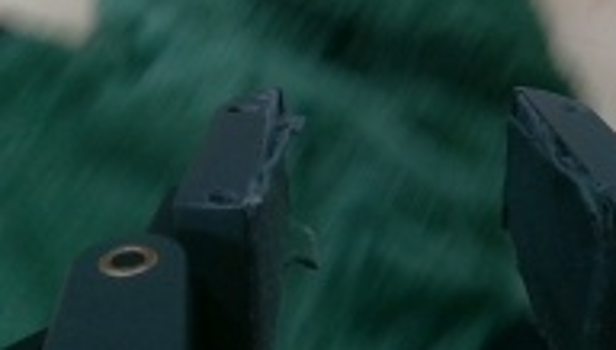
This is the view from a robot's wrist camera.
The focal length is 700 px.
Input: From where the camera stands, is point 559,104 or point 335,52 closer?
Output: Point 559,104.
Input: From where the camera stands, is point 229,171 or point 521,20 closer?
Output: Point 229,171.
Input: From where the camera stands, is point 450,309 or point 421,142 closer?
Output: Point 450,309.
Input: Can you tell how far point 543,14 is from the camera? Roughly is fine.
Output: 0.18 meters.
